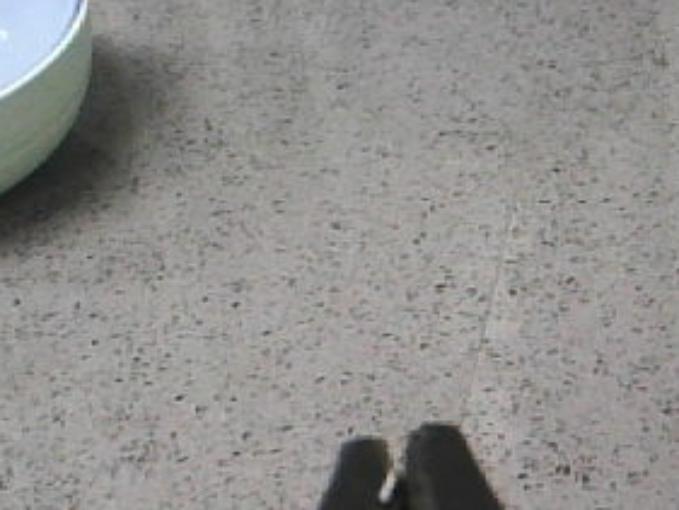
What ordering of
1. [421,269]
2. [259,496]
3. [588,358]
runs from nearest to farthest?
1. [259,496]
2. [588,358]
3. [421,269]

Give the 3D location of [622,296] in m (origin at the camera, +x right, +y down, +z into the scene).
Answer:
(0.084, 0.012, 0.350)

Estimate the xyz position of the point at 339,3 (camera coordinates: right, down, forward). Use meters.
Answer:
(0.000, -0.105, 0.493)

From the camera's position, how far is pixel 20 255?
15.56 inches

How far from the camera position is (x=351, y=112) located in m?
0.435

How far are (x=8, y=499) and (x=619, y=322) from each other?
175 millimetres

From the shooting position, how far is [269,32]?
48.3 centimetres

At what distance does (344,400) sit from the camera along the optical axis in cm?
33.4

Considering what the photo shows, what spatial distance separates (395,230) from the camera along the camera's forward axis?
38.3 centimetres

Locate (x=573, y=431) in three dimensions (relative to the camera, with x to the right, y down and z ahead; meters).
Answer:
(0.062, 0.047, 0.315)

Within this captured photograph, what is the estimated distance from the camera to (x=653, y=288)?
35.1 centimetres

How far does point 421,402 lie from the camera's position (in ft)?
1.081

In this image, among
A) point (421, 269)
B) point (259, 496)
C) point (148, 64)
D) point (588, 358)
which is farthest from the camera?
point (148, 64)

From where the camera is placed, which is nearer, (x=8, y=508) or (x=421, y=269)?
(x=8, y=508)

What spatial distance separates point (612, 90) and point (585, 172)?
0.049 metres

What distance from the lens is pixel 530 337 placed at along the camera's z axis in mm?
342

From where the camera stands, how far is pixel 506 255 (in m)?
0.369

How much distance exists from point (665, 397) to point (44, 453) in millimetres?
169

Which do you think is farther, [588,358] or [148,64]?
[148,64]

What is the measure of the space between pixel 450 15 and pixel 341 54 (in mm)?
49

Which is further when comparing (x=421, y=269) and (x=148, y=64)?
(x=148, y=64)

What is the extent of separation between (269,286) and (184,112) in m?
0.105

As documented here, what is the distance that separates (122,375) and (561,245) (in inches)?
5.48
